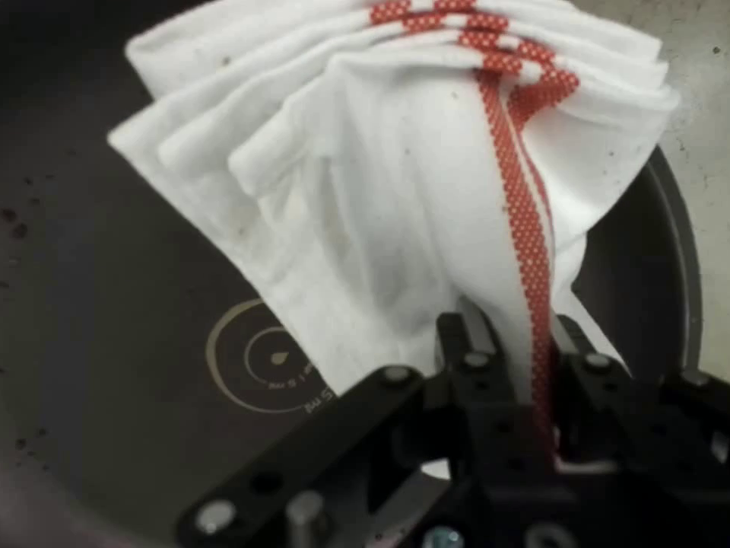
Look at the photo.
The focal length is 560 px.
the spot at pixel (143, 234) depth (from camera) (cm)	21.4
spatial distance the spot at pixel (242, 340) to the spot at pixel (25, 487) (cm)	11.0
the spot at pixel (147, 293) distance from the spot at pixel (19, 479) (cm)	10.0
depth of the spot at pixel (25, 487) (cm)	24.3
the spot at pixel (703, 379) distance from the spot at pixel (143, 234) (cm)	18.8
